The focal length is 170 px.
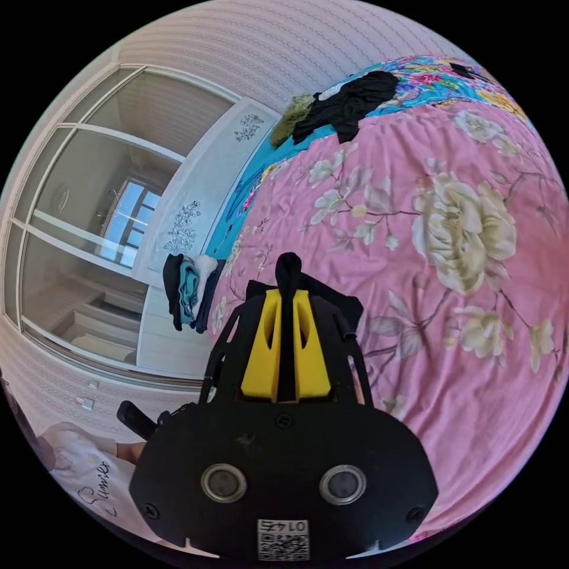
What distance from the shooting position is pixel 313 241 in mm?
326

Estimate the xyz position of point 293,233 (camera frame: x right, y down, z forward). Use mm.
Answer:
(23, -134, 383)

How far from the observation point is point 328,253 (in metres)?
0.288

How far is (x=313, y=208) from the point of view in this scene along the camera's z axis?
35.5 cm

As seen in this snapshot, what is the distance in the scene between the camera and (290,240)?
0.384m

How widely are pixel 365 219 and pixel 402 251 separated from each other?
90mm

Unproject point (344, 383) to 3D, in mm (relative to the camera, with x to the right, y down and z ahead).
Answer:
(25, 38, 59)

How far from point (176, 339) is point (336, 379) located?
152.8 cm

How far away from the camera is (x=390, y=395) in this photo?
145mm

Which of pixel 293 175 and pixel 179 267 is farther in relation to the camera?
pixel 179 267

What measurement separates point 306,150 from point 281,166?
139 mm

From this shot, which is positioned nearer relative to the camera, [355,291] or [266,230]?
[355,291]

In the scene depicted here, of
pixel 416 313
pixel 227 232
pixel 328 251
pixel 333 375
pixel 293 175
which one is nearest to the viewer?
pixel 333 375

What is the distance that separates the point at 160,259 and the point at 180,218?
1.007 ft

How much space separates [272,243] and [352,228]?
22.3cm

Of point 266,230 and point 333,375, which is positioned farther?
point 266,230

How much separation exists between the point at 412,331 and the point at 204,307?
0.726 meters

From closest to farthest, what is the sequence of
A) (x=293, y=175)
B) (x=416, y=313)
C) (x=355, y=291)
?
(x=416, y=313)
(x=355, y=291)
(x=293, y=175)

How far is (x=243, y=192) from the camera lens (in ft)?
3.184

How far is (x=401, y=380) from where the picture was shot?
14.3 cm

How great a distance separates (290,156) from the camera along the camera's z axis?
0.578m

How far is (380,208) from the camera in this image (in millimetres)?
228

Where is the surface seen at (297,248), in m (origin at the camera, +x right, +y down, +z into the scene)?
(0.032, -0.089, 0.354)
